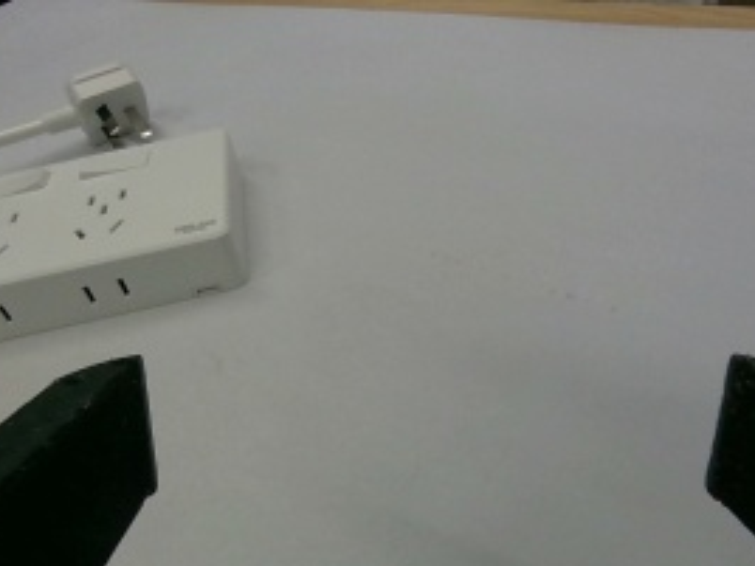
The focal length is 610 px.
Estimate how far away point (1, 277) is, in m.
0.212
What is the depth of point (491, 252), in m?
0.223
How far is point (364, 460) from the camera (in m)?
0.168
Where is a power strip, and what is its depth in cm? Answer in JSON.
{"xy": [7, 257], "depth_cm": 22.1}
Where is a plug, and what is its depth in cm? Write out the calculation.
Pixel: (108, 94)
Edge pixels: (79, 119), (146, 97)
Apparent size = √((146 - 79)² + (119 - 97)²) = 71 px
True size ≈ 3.6 cm
Distance from the camera = focal length × true size / apparent size = 610 × 3.6 / 71 = 30.9 cm
